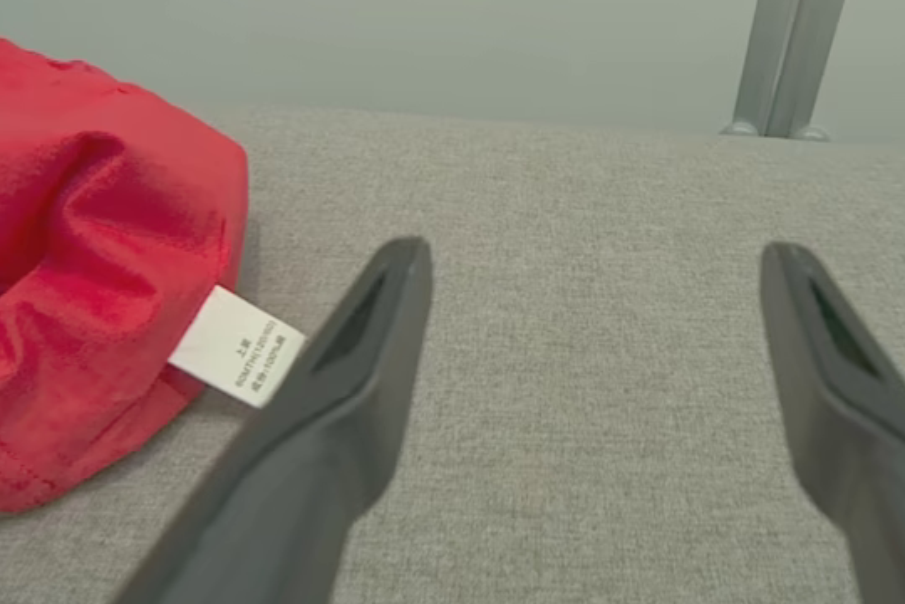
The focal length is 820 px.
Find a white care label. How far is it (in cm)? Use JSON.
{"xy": [238, 348], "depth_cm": 24.2}
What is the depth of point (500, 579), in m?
0.21
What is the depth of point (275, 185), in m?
0.36
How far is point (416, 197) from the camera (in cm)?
36.0
